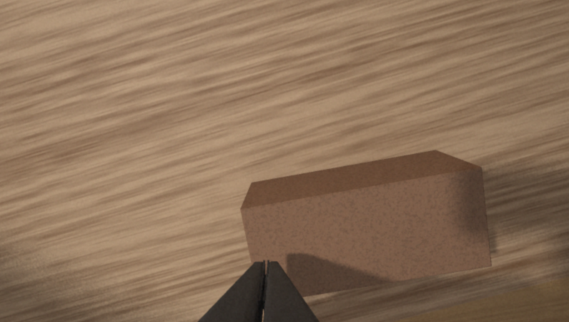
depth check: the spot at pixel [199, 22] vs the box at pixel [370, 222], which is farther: It would be the spot at pixel [199, 22].
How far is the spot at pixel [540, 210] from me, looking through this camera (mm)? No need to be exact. About 243mm.
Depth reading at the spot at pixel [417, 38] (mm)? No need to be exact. Depth: 227mm.
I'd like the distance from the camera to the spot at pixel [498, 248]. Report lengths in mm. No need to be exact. It's about 248mm away.
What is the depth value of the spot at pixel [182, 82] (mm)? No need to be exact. It's roughly 232mm from the lens.
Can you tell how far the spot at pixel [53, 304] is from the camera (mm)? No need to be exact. Close to 258mm.
